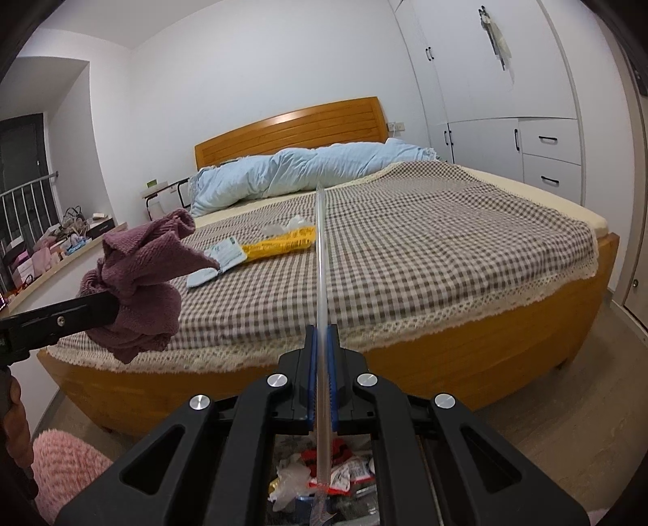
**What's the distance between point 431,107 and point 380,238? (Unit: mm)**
2085 mm

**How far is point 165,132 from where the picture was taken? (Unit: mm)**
1892 mm

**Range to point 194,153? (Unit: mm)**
2031 mm

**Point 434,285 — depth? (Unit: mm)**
285 mm

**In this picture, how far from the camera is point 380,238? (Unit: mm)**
441 mm

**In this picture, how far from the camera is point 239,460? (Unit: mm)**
45 mm

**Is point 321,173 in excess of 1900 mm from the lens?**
nope

